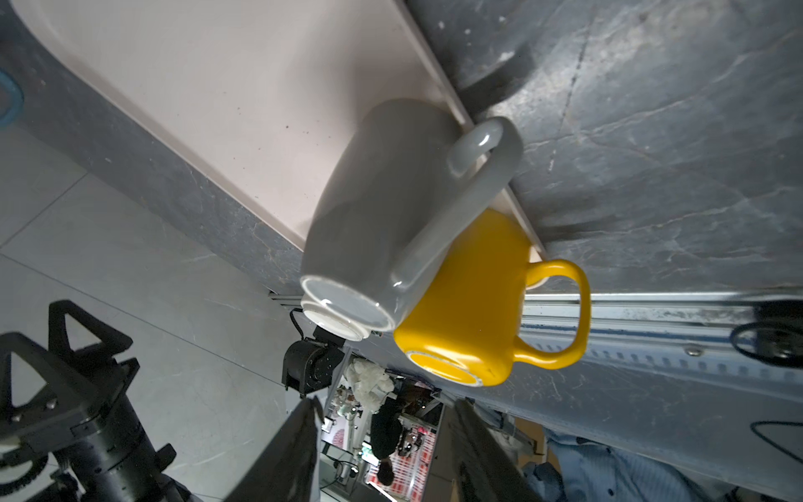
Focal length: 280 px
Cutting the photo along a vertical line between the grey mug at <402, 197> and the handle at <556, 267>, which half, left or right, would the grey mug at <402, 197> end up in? left
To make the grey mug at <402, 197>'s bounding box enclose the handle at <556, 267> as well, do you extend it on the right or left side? right
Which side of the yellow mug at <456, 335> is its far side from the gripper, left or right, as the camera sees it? right
